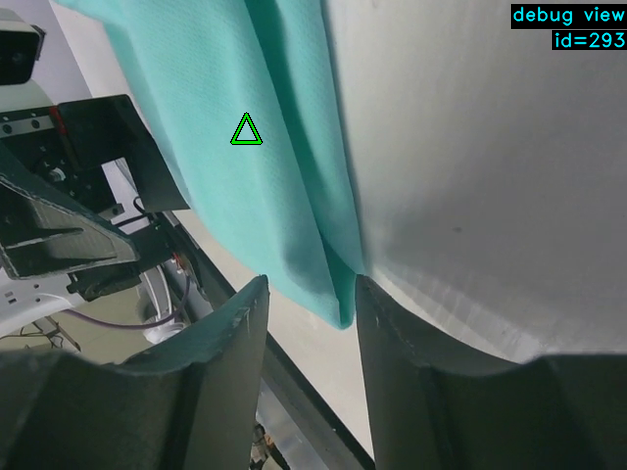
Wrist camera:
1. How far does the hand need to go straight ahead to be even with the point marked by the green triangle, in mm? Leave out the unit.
38
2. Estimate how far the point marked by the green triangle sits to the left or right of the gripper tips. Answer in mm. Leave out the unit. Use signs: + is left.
+23
